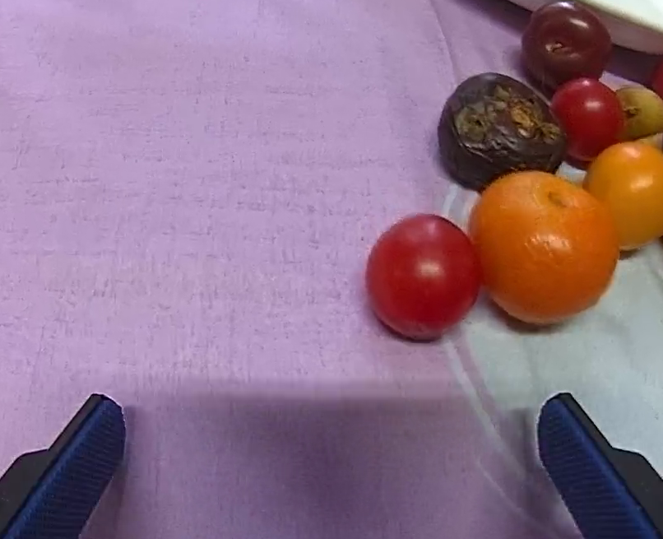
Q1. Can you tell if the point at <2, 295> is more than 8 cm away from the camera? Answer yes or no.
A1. Yes.

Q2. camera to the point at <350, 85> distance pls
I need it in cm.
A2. 18.0 cm.

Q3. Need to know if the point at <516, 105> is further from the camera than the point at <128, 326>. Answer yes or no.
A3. Yes.

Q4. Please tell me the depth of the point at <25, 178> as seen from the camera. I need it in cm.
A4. 14.9 cm.

